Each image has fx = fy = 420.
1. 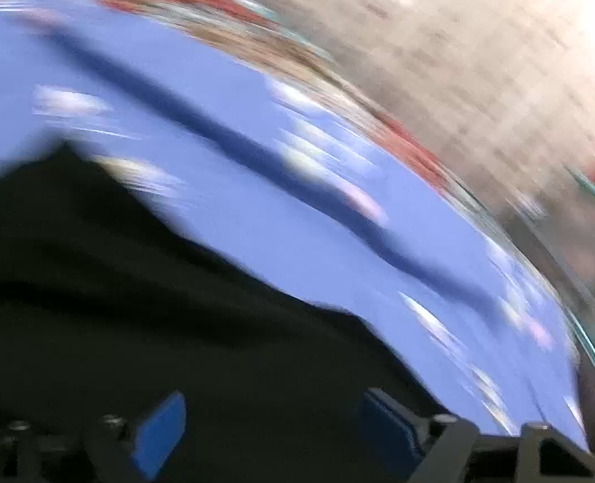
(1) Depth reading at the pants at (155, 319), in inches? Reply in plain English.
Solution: From where the picture was taken, the pants at (155, 319) are about 10.5 in away.
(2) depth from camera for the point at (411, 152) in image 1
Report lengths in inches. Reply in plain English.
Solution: The point at (411, 152) in image 1 is at a depth of 39.6 in.
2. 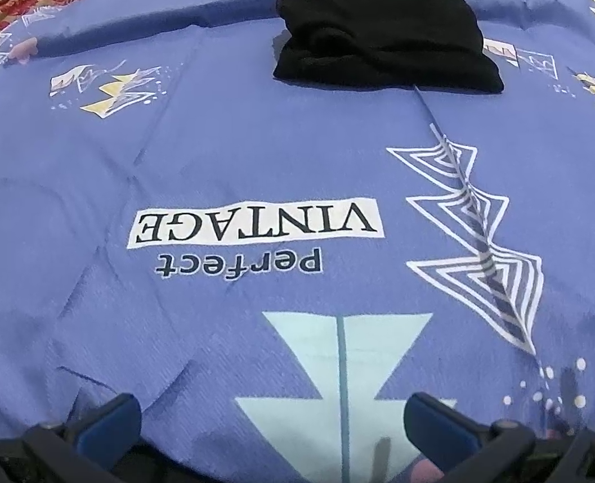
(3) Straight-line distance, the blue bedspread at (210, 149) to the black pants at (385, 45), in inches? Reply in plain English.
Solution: Taking depth into account, the blue bedspread at (210, 149) and the black pants at (385, 45) are 8.3 in apart.
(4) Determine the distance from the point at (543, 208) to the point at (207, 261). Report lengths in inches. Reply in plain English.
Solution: The straight-line distance between the point at (543, 208) and the point at (207, 261) is 9.1 in.
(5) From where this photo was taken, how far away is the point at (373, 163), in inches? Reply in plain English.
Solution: Looking through the camera, the point at (373, 163) is about 12.0 in away.
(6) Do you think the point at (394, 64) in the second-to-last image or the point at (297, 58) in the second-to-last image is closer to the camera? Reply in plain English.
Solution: Of the point at (394, 64) in the second-to-last image and the point at (297, 58) in the second-to-last image, nearest the camera position is the point at (297, 58) in the second-to-last image.
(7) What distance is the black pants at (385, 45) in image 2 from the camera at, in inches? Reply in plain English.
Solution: Relative to the camera, the black pants at (385, 45) in image 2 sits at a depth of 15.2 in.
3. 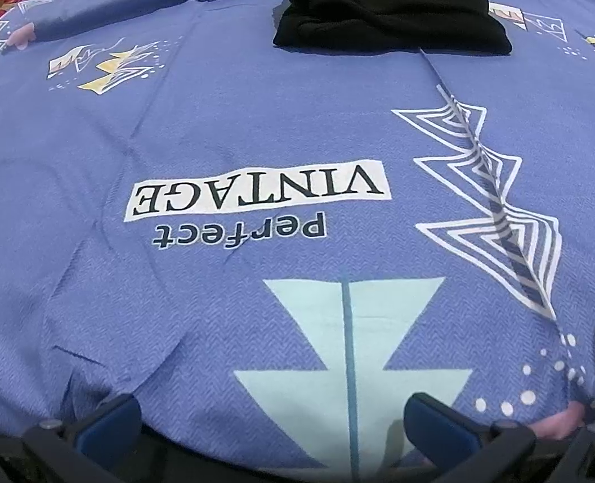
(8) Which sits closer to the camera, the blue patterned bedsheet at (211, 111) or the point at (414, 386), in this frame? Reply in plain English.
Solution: Comparing the blue patterned bedsheet at (211, 111) with the point at (414, 386), the nearer to the camera is the point at (414, 386).
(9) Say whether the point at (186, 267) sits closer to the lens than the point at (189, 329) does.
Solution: No.
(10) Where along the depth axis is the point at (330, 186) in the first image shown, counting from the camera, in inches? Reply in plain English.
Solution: The point at (330, 186) in the first image shown sits 25.1 in from the camera.
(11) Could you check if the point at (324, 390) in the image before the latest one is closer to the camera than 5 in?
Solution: No.
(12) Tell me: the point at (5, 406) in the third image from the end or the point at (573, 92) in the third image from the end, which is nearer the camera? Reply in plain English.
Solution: Between the point at (5, 406) in the third image from the end and the point at (573, 92) in the third image from the end, the one closer to the camera is the point at (5, 406) in the third image from the end.
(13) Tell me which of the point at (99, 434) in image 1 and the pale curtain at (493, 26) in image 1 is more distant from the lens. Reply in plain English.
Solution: Of the point at (99, 434) in image 1 and the pale curtain at (493, 26) in image 1, the camera is farther from the pale curtain at (493, 26) in image 1.
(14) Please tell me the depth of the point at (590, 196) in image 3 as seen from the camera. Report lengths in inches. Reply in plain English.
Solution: The range from the camera to the point at (590, 196) in image 3 is 8.7 in.
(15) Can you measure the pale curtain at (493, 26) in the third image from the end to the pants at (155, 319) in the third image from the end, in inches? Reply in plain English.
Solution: Straight-line distance, the pale curtain at (493, 26) in the third image from the end to the pants at (155, 319) in the third image from the end: 58.4 in.
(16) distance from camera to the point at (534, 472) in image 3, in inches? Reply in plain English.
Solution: The camera depth at the point at (534, 472) in image 3 is 2.9 in.
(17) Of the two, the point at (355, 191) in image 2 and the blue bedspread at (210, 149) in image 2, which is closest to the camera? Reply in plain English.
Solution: Between the point at (355, 191) in image 2 and the blue bedspread at (210, 149) in image 2, the one more in the foreground is the point at (355, 191) in image 2.
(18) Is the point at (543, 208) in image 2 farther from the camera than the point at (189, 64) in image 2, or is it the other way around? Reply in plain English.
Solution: Of the point at (543, 208) in image 2 and the point at (189, 64) in image 2, the more remote from the camera is the point at (189, 64) in image 2.
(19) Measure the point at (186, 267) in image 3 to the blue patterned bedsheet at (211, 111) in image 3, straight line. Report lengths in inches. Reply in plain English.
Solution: The estimated distance from the blue patterned bedsheet at (211, 111) in image 3 to the point at (186, 267) in image 3 is 6.2 in.
